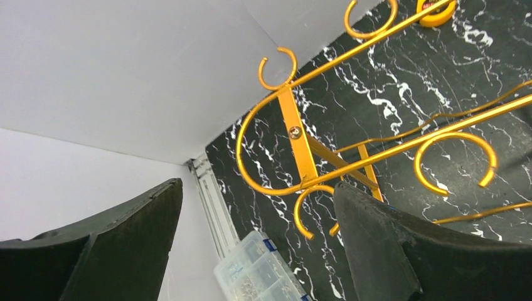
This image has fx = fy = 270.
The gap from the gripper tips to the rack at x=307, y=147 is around 2 inches.
